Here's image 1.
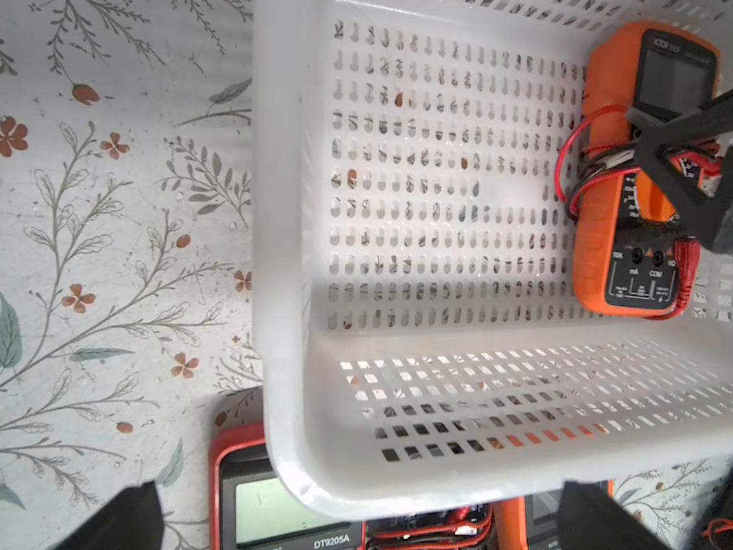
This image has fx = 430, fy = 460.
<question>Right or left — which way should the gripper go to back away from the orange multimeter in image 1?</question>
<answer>left</answer>
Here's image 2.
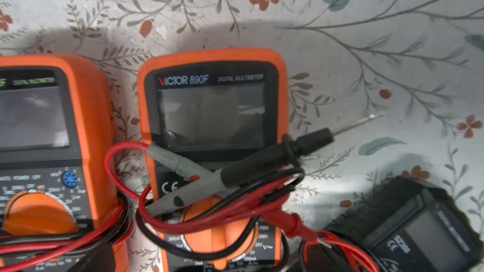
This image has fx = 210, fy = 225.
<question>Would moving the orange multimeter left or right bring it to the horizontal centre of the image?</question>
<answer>right</answer>
